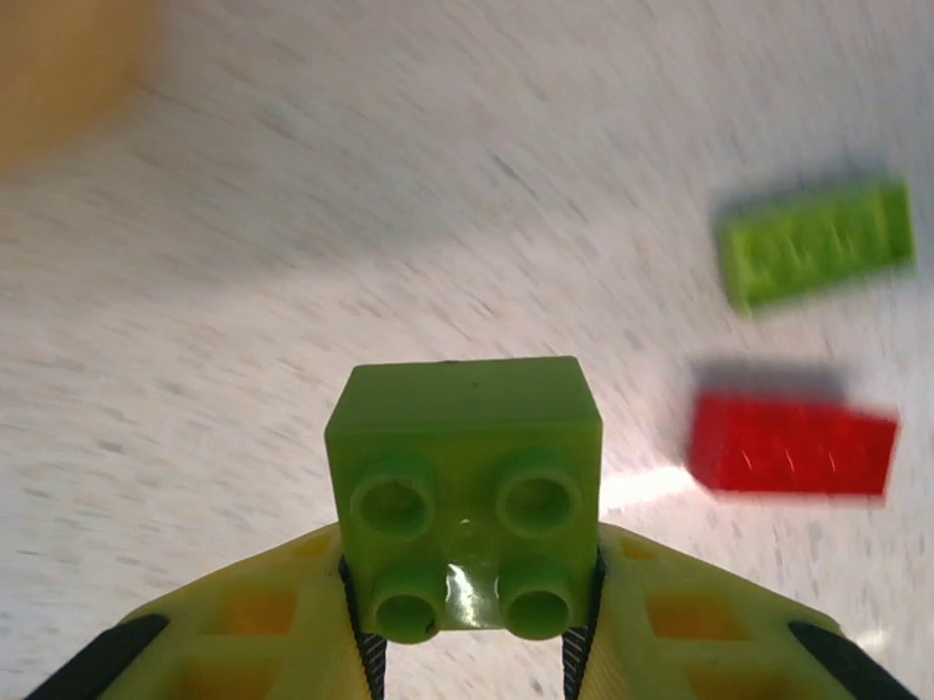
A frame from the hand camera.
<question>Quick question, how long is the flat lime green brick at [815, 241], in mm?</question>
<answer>65 mm.</answer>
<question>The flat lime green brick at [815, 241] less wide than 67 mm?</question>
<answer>Yes.</answer>
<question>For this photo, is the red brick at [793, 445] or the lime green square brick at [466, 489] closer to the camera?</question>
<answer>The lime green square brick.</answer>
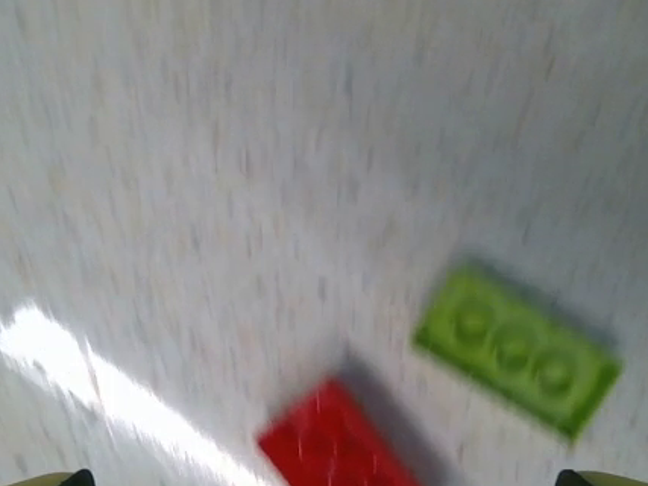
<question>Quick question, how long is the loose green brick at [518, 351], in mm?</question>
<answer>64 mm.</answer>
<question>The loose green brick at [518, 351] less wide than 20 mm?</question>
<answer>No.</answer>
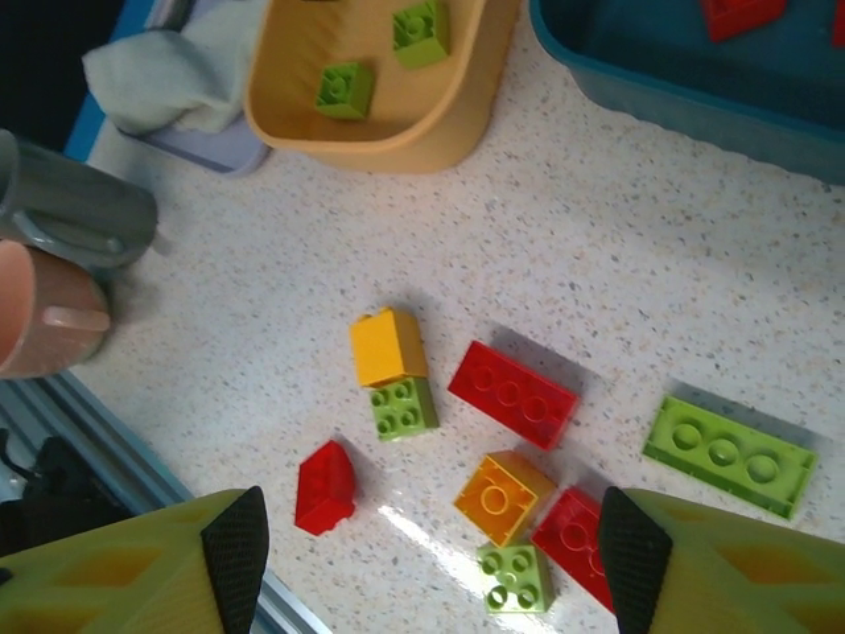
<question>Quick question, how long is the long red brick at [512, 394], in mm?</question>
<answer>64 mm.</answer>
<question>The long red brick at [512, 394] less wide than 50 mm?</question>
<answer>Yes.</answer>
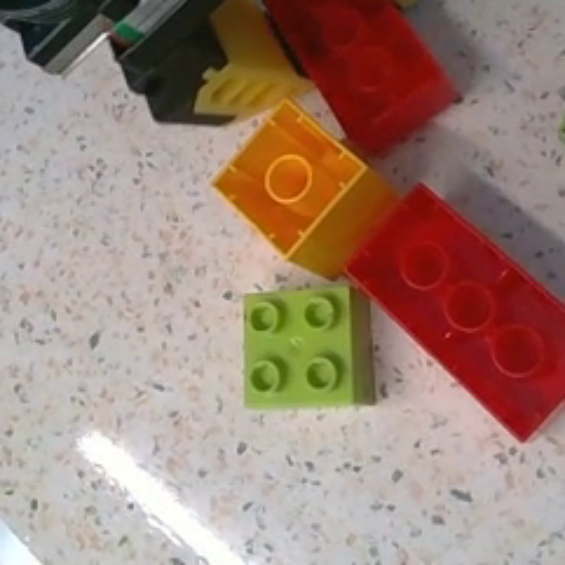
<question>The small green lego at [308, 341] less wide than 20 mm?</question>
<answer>No.</answer>
